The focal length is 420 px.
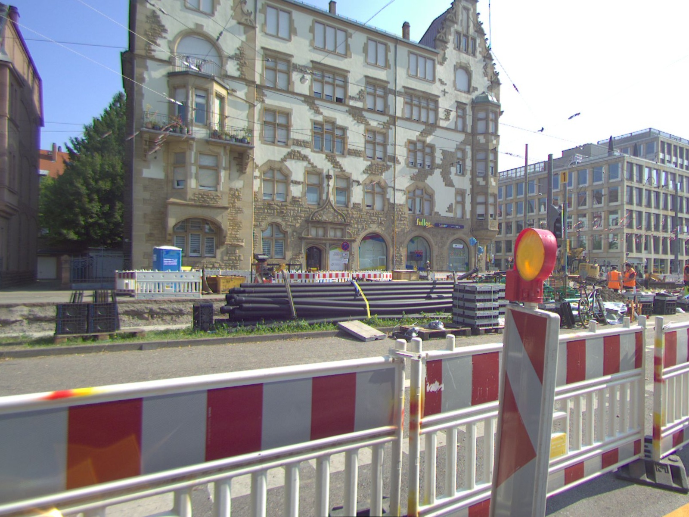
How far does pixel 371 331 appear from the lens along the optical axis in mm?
7718

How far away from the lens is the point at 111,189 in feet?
144

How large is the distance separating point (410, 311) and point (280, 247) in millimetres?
20989

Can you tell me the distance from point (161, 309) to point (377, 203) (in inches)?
812

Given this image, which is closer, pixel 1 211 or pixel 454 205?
pixel 1 211

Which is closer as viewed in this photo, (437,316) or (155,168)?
(437,316)

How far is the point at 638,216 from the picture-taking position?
222 feet

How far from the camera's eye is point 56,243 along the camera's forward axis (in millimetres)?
48777

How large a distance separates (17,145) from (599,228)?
74691 mm

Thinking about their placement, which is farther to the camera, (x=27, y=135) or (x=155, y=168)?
(x=27, y=135)

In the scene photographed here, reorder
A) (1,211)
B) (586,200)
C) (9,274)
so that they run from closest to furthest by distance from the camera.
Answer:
1. (1,211)
2. (9,274)
3. (586,200)

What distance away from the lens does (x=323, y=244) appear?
1191 inches

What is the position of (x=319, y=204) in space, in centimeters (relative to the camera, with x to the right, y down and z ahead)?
(-171, -362, 3000)

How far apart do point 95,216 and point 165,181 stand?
22461 mm

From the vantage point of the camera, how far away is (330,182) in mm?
30405

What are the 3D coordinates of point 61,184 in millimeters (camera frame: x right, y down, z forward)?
(-26623, -6759, 42211)

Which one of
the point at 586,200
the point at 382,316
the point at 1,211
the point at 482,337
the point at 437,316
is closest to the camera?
the point at 482,337

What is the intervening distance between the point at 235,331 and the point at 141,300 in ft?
28.7

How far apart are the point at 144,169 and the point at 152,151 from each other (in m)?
1.14

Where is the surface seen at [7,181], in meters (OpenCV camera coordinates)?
(-17.73, -3.92, 23.74)

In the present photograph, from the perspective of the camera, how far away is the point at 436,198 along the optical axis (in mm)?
34705

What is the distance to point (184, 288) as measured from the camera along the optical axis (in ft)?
51.6

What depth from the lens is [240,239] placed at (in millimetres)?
27307
